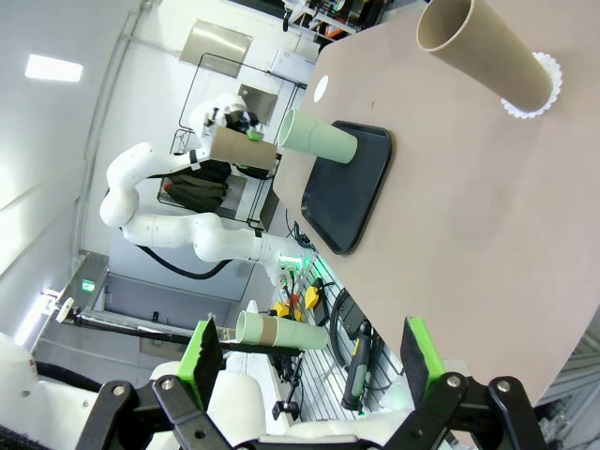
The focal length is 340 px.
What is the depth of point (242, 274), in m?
4.675
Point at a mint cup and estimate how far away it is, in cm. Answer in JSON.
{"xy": [303, 133], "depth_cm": 66.5}
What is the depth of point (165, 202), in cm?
423.8
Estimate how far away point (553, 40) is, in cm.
28.4
